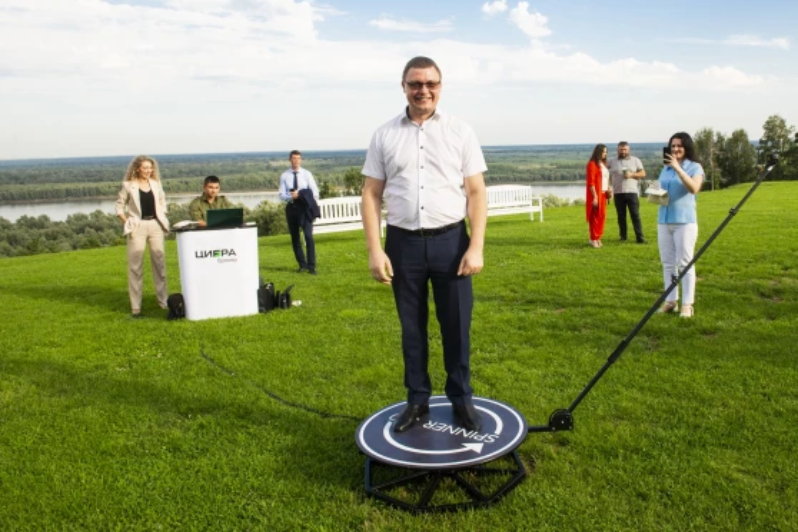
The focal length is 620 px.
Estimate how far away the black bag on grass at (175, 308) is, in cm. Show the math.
Endpoints: (176, 292), (176, 320)
Physical size ~ 36.4 cm
Size in the image = 320 - 292 = 28 px
Distance = focal length * physical size / size in the image = 620 * 36.4 / 28 = 806.0 cm
